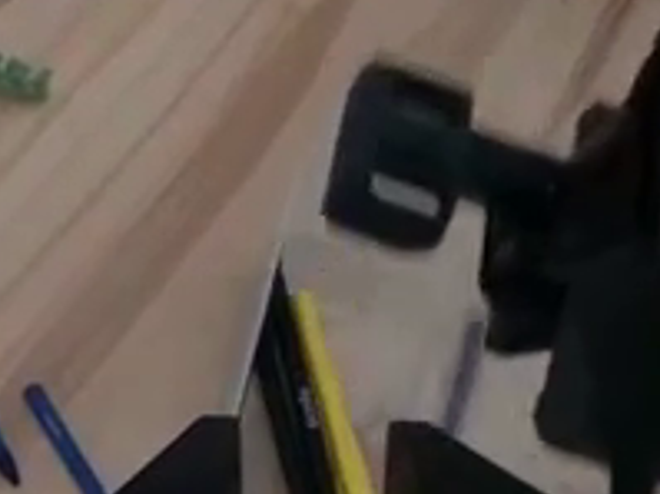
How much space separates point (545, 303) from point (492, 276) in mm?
24

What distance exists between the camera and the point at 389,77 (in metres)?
0.33

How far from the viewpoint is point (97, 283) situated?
0.48 m

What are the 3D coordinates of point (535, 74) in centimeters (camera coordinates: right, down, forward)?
(11.2, -9.5, 61.3)

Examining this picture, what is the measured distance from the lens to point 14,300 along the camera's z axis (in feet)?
1.51

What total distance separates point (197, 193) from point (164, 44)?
82 mm

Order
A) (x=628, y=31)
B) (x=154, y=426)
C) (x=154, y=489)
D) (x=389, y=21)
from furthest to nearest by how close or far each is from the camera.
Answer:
(x=628, y=31), (x=389, y=21), (x=154, y=426), (x=154, y=489)

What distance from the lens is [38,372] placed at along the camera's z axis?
45.3 cm

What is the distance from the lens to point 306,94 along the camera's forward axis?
1.819ft

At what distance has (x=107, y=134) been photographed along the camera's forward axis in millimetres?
506

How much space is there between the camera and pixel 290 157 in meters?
0.54

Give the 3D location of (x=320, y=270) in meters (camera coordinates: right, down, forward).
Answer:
(-0.006, 0.011, 0.519)

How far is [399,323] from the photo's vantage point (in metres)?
0.52

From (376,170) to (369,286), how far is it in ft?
0.71

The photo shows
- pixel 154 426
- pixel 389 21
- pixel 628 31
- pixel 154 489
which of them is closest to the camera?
pixel 154 489

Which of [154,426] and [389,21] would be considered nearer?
[154,426]

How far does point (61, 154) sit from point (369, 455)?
0.655 feet

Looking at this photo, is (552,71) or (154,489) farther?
(552,71)

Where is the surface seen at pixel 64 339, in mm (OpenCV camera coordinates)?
(-117, 41, 462)

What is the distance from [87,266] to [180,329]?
51 mm

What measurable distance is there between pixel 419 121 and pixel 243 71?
239 millimetres

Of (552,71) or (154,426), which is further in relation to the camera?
(552,71)

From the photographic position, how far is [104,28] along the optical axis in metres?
0.53
